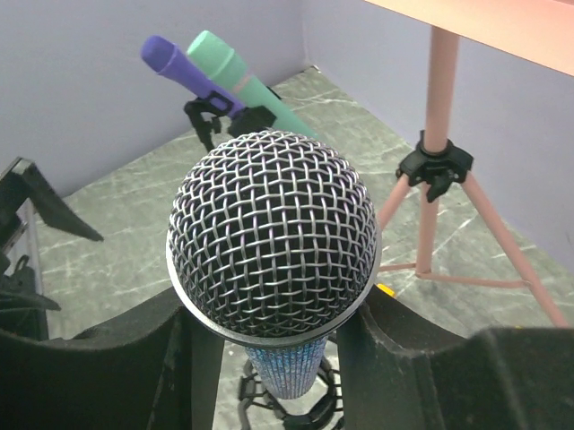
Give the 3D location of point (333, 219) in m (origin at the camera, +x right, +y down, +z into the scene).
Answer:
(0.009, 0.001, 0.075)

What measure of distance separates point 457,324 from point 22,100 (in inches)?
32.50

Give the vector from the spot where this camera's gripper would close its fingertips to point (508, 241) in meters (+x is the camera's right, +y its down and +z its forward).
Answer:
(0.216, 0.008, 0.221)

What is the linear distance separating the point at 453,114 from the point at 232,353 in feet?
1.578

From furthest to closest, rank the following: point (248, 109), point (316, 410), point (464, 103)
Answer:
point (464, 103) → point (248, 109) → point (316, 410)

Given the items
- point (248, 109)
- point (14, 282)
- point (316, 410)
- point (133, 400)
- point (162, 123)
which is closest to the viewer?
point (133, 400)

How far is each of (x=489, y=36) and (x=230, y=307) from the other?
0.512ft

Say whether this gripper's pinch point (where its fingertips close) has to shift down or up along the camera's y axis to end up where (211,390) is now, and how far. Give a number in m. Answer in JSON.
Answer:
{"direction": "down", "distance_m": 0.034}

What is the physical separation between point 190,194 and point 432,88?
0.847 ft

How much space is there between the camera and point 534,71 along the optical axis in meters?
0.427

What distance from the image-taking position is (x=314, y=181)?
76 millimetres

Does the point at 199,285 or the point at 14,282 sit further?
the point at 14,282

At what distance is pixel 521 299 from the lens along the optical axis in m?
0.508

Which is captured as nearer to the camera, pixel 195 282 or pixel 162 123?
pixel 195 282

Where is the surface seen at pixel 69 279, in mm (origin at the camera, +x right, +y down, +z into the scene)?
(-390, 117, 705)

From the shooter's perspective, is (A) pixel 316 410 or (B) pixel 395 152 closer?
(A) pixel 316 410

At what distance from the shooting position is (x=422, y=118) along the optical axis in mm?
647

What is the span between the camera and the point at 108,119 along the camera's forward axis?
822 millimetres

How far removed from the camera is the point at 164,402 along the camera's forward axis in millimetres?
78

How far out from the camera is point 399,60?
63.2cm

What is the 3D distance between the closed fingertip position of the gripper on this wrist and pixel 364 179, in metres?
0.566

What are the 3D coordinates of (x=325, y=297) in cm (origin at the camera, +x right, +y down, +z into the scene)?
(0.8, 1.6, 7.7)

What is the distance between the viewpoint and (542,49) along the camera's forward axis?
0.144 meters

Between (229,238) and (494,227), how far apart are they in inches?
14.01

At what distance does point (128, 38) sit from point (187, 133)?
0.223 meters

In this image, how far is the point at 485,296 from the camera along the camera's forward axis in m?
0.522

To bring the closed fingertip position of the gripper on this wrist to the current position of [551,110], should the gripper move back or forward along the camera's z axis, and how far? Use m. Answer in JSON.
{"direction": "forward", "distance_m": 0.283}
